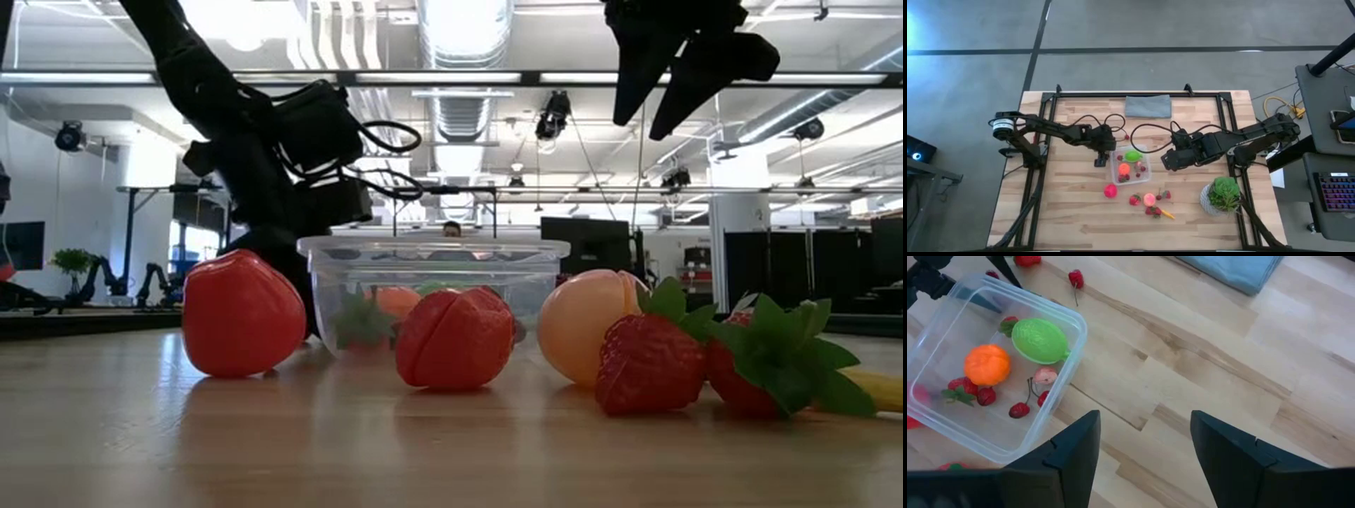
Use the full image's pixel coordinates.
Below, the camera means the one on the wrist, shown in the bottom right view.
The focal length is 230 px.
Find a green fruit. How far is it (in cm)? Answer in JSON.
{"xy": [1040, 339], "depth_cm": 25.8}
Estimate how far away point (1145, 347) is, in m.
0.305
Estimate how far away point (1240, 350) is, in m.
0.299
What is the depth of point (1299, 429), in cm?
27.4
